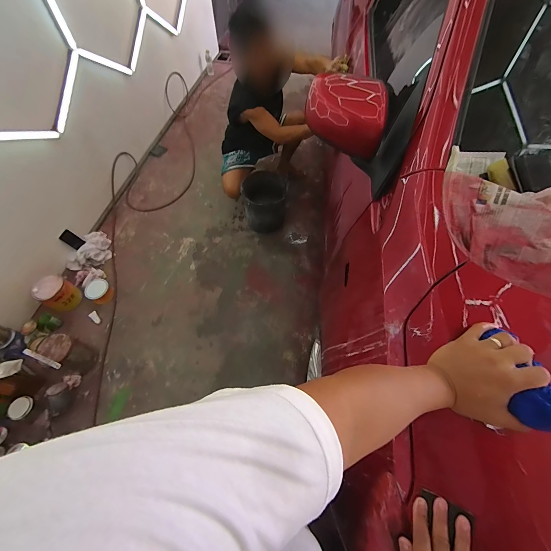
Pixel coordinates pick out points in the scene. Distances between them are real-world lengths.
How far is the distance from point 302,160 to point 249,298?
1.289m

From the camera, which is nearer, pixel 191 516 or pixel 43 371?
pixel 191 516

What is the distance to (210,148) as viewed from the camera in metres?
2.248

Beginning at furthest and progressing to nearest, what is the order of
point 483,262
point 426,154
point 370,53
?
point 370,53 → point 426,154 → point 483,262

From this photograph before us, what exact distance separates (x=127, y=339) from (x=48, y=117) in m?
1.536

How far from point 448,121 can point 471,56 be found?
0.428 ft

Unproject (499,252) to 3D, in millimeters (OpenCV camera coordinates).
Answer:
(429, -44, 510)

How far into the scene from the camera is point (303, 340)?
1.472m

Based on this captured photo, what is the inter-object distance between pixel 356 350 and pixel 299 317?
0.915 metres

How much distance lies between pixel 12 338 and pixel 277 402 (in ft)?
5.879

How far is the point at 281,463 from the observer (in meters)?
0.180

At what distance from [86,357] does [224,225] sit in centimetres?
112.2

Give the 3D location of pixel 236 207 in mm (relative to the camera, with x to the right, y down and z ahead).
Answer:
(-293, -511, 1989)

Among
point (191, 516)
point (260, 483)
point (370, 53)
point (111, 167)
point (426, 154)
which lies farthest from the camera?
point (111, 167)

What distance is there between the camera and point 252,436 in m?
0.180

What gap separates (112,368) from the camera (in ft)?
4.704

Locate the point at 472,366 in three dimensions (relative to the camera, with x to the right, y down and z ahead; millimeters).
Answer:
(283, 131, 382)

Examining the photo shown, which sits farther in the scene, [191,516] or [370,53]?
[370,53]

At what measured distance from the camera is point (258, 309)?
156.3 cm

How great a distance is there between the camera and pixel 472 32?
55.0 centimetres

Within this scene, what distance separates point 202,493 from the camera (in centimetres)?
13.8

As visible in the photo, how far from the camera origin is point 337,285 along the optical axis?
0.797 metres

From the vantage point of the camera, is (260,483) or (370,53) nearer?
(260,483)
